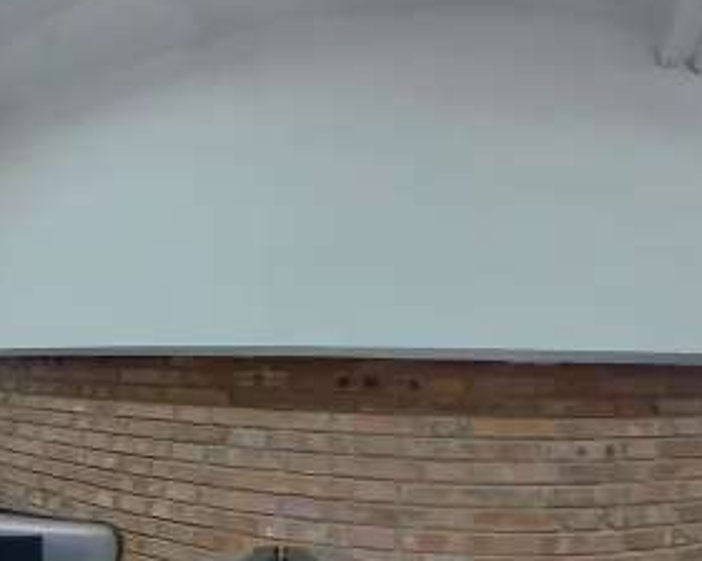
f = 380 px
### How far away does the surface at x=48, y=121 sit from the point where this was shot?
173.0cm

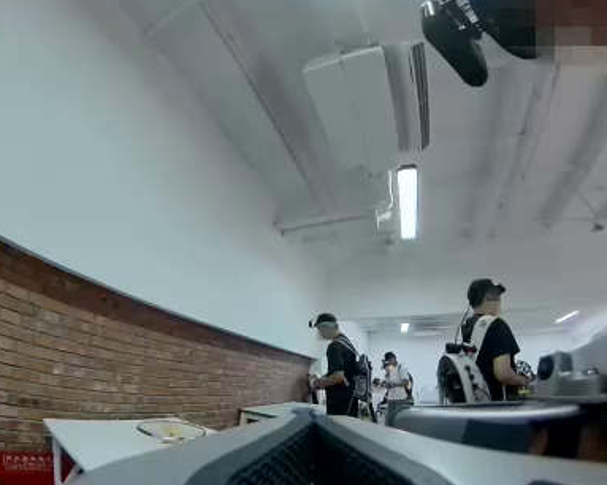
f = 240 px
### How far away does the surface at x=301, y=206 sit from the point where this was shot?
315.7cm

